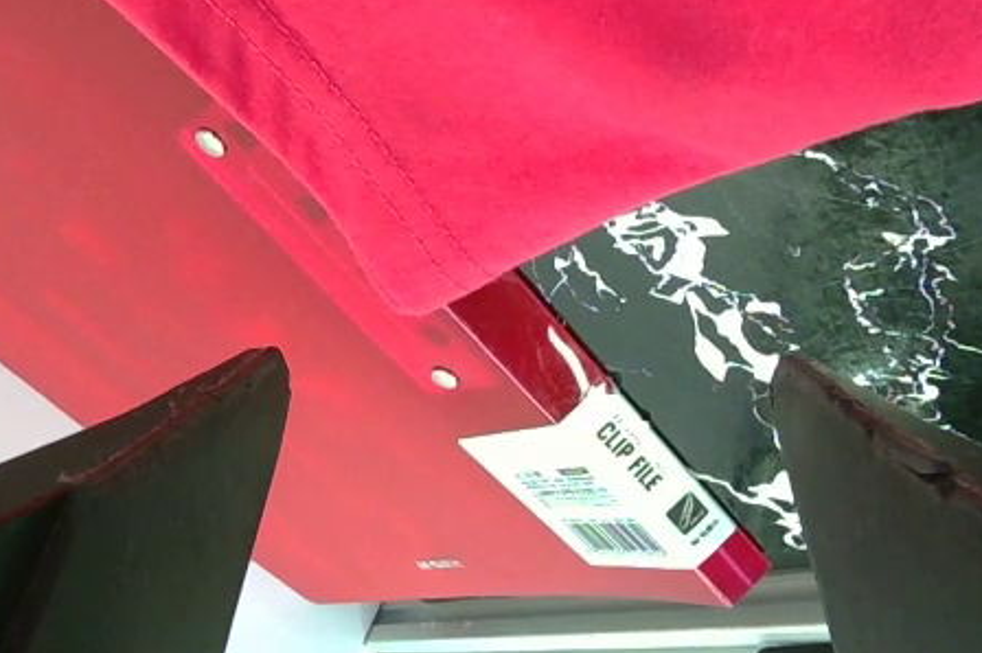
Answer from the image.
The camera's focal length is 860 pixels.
fingertips—the small white label at (597, 474) distance? A rough figure will do. Write numbers in words.
Answer: ten centimetres
